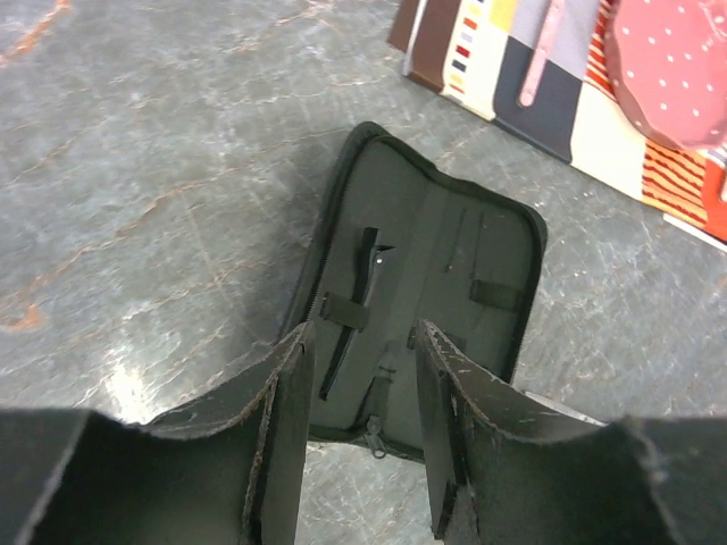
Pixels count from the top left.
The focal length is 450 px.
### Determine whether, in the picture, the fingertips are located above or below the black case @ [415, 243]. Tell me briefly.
The fingertips appear below the black case @ [415, 243] in the picture.

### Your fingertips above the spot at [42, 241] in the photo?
No.

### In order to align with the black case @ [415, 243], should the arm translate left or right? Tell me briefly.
Should be right.

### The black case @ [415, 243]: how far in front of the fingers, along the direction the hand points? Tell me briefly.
15.7 cm more.

